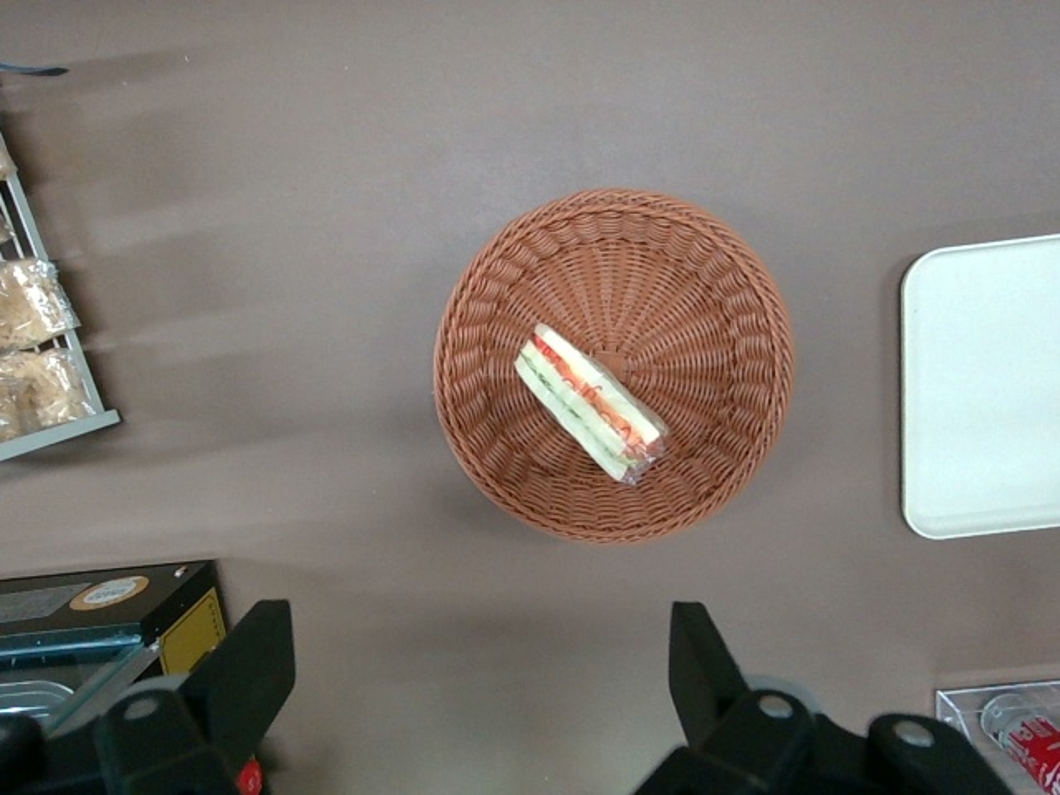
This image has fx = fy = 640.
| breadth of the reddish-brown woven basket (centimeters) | 28.8 |
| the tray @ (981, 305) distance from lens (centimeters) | 55.6 |
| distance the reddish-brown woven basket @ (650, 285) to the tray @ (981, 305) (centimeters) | 29.2 |
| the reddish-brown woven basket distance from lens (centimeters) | 54.8 |
